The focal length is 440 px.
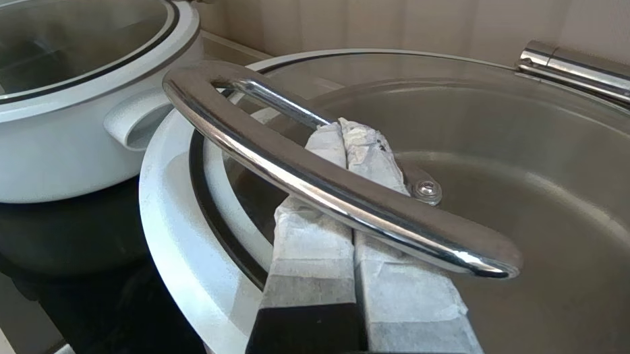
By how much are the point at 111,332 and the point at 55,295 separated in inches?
2.64

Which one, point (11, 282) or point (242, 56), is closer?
point (11, 282)

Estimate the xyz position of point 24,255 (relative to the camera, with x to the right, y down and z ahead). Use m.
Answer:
(-0.262, 0.070, 0.388)

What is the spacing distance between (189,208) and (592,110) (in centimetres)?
27.8

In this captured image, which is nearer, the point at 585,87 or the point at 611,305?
the point at 611,305

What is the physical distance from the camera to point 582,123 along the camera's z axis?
0.949 ft

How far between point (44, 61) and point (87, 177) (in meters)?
0.237

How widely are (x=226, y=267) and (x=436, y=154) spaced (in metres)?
0.228

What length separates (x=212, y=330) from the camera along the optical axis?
122 millimetres

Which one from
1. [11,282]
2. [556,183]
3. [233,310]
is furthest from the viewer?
[11,282]

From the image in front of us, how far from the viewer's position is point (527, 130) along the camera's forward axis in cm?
30.3

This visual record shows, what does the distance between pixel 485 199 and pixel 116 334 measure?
28.8 cm

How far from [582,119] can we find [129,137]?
1.195ft

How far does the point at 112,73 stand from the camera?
399 mm

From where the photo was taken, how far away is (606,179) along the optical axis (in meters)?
0.277

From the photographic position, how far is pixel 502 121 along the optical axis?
30.7cm

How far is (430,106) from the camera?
315 mm

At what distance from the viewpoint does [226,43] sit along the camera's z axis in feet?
2.190

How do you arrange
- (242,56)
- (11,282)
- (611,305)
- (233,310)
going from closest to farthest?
(233,310) → (611,305) → (11,282) → (242,56)

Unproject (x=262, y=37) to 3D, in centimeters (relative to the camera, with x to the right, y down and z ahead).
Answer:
(-7.6, -20.1, 61.5)

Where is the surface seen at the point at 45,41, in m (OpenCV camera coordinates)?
(-0.369, -0.186, 0.576)

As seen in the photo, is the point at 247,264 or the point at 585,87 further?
the point at 585,87

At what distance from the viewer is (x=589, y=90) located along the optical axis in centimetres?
34.5
